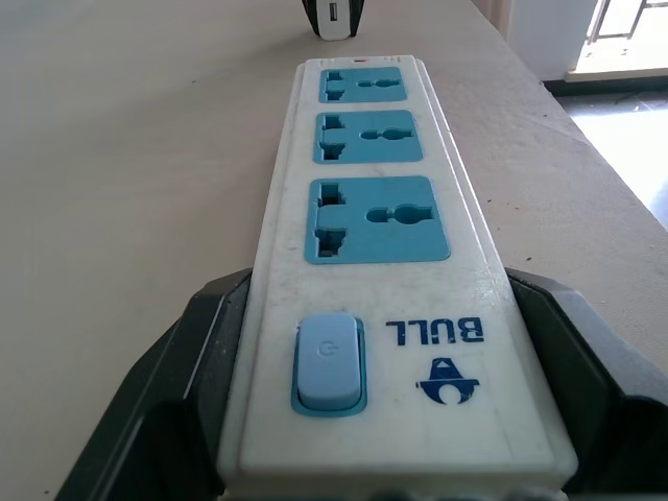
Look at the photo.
I need the 3D location of the pale blue switch in the camera's coordinate frame (x right, y down, z forward). What is it in cm?
(-0.1, 1.7, 7.3)
Could you estimate the x, y, z coordinates of the power strip relative to the camera? I'd like them in cm, and the axes are x right, y down, z forward.
(1.0, 2.2, 7.3)
